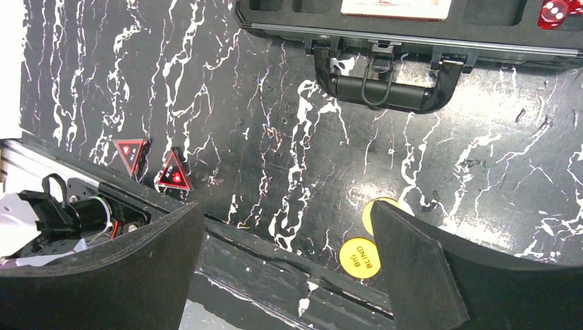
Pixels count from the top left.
**Kindly provide the distance between pixel column 389, row 225 and the case handle at column 388, row 86. Measure in cm. Format: JSON**
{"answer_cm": 21.0}

**Kindly provide the distance between the BIG BLIND disc at column 359, row 257 and pixel column 464, row 155. Measure in cm. Format: JSON**
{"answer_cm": 16.1}

**Kindly provide the distance between pixel column 474, row 157 and pixel column 559, row 168. Measure in cm. Format: JSON**
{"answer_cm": 7.0}

**Kindly provide the distance between pixel column 313, row 194 and pixel column 95, row 111. Measure in cm. Format: JSON**
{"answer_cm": 40.1}

**Give the depth of the BIG BLIND disc at column 359, row 257 relative to the camera. Measure in cm. Format: JSON**
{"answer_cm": 35.3}

**how about the case handle at column 388, row 86, is it farther than 20 centimeters from the camera
Format: JSON**
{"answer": true}

**Given pixel column 559, row 168 and pixel column 313, row 194, return the one closer to the camera. Format: JSON**
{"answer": "pixel column 559, row 168"}

**Need depth of pixel column 95, row 111 from the camera. Measure in cm. Format: JSON**
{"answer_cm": 49.9}

